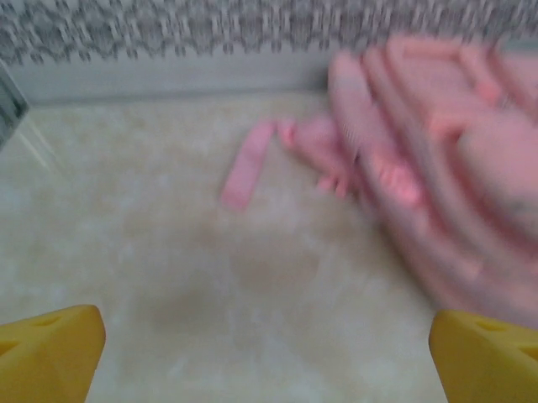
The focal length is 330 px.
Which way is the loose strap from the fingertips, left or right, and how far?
left by 2.0 cm
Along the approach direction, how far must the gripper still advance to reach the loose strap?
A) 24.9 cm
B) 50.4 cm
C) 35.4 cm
A) 24.9 cm
